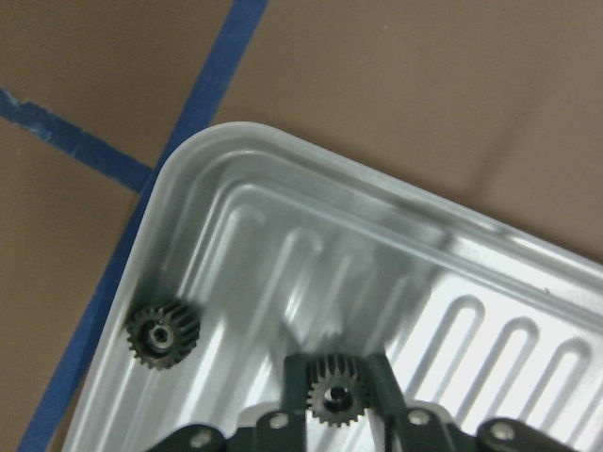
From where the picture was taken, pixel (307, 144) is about 0.142 m away.
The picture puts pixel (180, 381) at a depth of 0.158 m.
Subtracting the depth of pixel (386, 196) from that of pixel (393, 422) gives -0.029 m.
